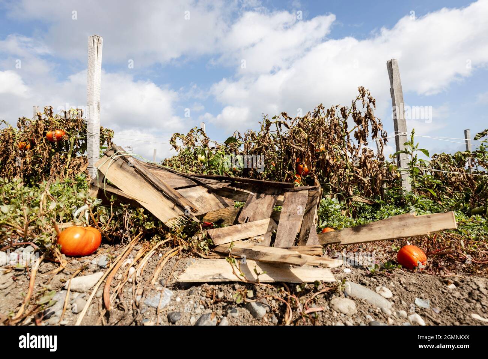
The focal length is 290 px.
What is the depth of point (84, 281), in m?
0.704
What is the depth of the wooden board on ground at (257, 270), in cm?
72.7
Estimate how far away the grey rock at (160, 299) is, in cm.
66.8
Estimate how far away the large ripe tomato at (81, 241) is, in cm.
80.8
